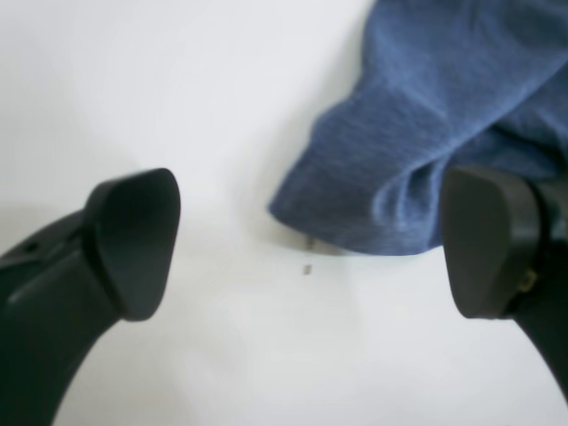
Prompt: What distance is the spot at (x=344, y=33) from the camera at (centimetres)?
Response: 19.8 cm

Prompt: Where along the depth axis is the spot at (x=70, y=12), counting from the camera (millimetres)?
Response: 218 mm

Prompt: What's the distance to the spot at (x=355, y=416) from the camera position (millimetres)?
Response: 168 mm

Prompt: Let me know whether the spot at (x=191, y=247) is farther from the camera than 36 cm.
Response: no

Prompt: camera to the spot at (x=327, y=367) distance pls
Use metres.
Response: 0.173 m

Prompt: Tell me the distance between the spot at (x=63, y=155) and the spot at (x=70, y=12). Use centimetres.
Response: 9.0 cm

